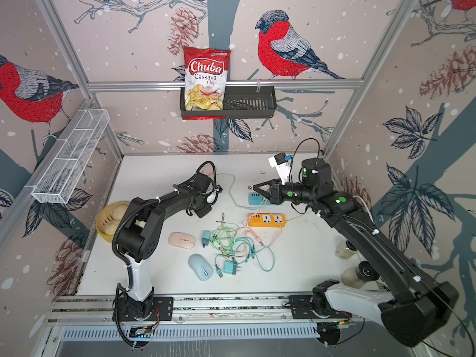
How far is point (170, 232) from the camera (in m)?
0.928
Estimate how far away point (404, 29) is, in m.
0.770
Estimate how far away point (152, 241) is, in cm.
52.1
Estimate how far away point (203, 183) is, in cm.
79.9
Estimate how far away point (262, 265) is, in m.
0.822
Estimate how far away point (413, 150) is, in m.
0.718
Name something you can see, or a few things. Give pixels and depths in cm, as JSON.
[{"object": "flat pink wireless mouse", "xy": [177, 239], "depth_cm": 89.7}, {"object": "teal multi-head charging cable", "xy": [233, 255], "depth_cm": 85.5}, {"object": "aluminium right corner post", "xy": [405, 8], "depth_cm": 73.4}, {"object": "aluminium back crossbar", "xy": [226, 83], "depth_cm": 88.8}, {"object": "clear shaker bottle black cap", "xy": [346, 250], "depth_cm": 81.2}, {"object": "aluminium frame corner post", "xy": [55, 24], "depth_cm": 75.6}]
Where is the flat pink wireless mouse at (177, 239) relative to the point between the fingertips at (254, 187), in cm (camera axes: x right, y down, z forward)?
-28.2, 22.7, 18.7
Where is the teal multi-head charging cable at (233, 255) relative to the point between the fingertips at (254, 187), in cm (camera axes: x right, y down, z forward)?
-5.3, 27.8, 14.5
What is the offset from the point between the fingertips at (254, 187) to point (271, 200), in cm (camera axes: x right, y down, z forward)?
3.5, 3.0, -7.9
